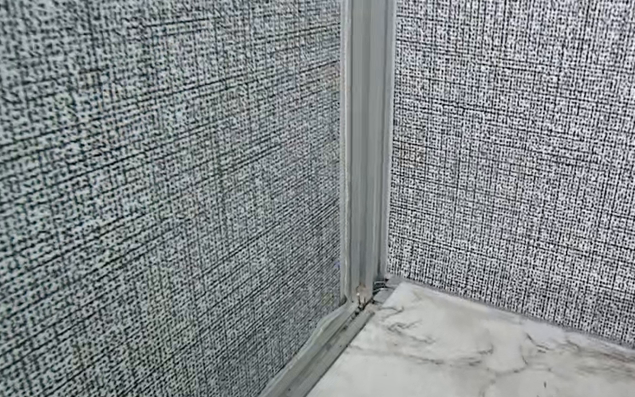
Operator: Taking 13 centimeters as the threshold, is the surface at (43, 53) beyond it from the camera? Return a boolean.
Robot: true
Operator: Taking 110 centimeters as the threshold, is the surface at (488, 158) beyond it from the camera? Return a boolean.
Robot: false
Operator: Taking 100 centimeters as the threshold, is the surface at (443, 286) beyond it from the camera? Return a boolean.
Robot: false
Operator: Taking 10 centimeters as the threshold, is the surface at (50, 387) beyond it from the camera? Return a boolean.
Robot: true
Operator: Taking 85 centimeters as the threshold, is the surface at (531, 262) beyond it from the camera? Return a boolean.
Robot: false
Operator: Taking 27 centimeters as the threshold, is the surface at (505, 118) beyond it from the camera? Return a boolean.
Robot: true
